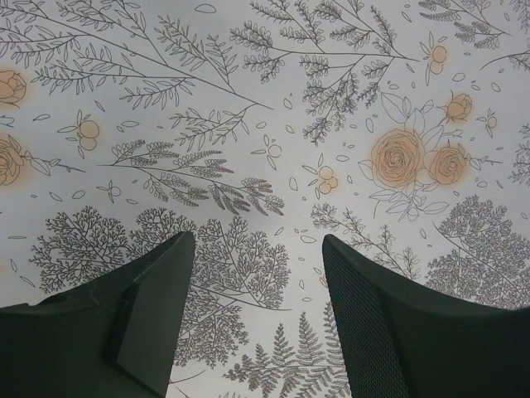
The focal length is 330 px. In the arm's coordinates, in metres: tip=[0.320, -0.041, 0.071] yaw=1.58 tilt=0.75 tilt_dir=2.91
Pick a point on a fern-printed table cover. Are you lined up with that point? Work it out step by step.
Fern-printed table cover: at (266, 126)
Going straight down, the gripper lands at: (236, 217)
Error right in the picture ≈ 0.018 m
Error up in the picture ≈ 0.056 m
Picture right, in the arm's axes = (cos(yaw), sin(yaw)) = (cos(1.58), sin(1.58)) = (-0.009, 1.000)
Picture up, in the arm's axes = (-sin(yaw), cos(yaw)) = (-1.000, -0.009)
Move = error right * picture right + error up * picture up = 0.018 * (-0.009, 1.000) + 0.056 * (-1.000, -0.009) = (-0.056, 0.017) m
Goal = tip + move = (0.320, -0.041) + (-0.056, 0.017) = (0.264, -0.024) m
Length of the move = sqrt((-0.056)^2 + 0.017^2) = 0.059 m
Lined up (within 0.02 m)? 0.059 >= 0.02, so no
